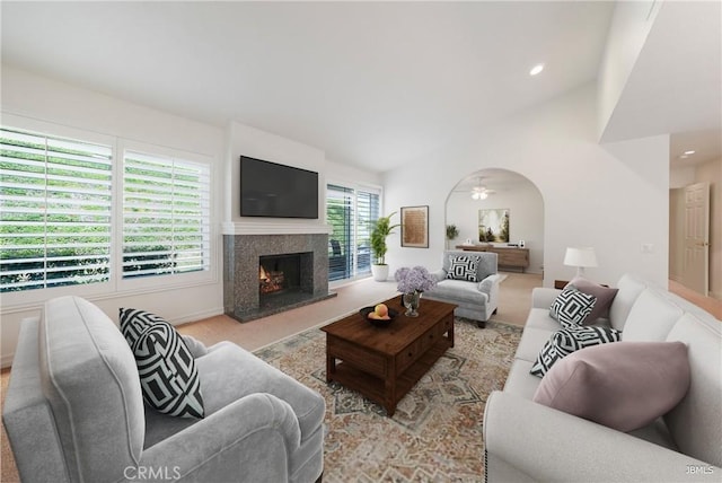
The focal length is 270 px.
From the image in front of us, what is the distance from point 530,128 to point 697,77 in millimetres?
2410

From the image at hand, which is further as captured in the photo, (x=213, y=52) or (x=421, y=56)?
(x=421, y=56)

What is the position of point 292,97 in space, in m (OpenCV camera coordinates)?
(-0.84, -1.76, 3.28)

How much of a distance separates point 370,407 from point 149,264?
289 centimetres

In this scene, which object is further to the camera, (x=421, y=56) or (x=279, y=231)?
(x=279, y=231)

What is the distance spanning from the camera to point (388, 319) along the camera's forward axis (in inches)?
83.3

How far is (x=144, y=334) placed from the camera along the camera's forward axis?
3.53 ft

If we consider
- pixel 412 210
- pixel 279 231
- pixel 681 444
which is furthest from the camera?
pixel 412 210

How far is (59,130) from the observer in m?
2.48

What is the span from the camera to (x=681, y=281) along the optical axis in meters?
5.20

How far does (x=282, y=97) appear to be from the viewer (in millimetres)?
3244

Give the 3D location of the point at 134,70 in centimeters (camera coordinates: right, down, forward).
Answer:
(-209, -158, 248)

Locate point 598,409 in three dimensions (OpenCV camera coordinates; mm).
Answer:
(798, 563, 899)

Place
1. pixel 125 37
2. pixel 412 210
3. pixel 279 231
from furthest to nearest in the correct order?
pixel 412 210
pixel 279 231
pixel 125 37

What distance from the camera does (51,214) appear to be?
2.43 meters

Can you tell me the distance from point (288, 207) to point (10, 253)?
272 cm

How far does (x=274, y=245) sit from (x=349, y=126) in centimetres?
215

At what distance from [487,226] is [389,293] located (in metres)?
4.78

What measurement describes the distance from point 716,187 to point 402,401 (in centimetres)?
633

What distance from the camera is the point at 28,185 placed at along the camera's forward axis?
232cm

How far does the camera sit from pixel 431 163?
5664mm

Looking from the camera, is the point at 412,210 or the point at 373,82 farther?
the point at 412,210

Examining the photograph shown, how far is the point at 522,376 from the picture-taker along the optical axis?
4.80ft
